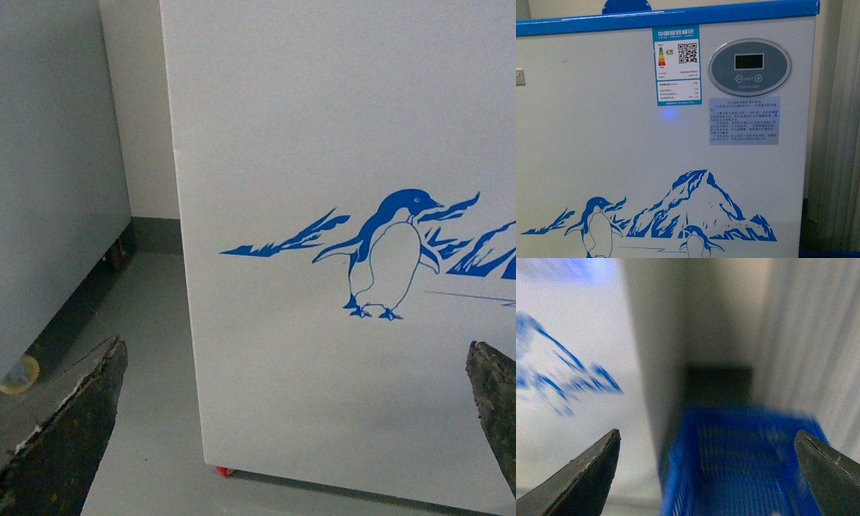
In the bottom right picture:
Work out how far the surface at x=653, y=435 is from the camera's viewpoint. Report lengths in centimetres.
40.5 centimetres.
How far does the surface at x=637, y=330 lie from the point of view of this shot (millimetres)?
Estimated at 282 millimetres.
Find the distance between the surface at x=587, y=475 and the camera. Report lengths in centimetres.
I'd estimate 7.3 centimetres.
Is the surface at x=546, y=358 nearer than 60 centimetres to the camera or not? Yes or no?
yes
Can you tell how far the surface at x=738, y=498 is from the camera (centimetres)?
Roughly 62.3 centimetres.
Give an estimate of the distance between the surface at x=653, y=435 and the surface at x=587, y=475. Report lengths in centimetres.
About 33.8 centimetres apart.
